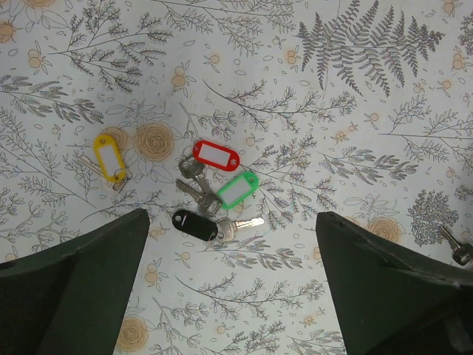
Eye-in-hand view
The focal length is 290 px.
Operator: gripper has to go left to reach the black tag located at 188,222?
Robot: Yes.
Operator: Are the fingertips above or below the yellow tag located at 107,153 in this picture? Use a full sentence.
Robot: In the picture, the fingertips are below the yellow tag located at 107,153.
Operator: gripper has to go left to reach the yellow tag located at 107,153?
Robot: Yes.
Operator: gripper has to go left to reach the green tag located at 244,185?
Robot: No.
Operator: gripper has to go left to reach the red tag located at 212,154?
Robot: Yes.
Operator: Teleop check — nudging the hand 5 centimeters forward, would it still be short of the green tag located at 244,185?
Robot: Yes.
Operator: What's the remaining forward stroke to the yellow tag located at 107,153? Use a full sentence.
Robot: Measured along the approach axis, the fingertips are short of the yellow tag located at 107,153 by 0.121 meters.
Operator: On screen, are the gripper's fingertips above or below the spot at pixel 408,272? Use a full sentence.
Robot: The gripper's fingertips appear above the spot at pixel 408,272 in the image.
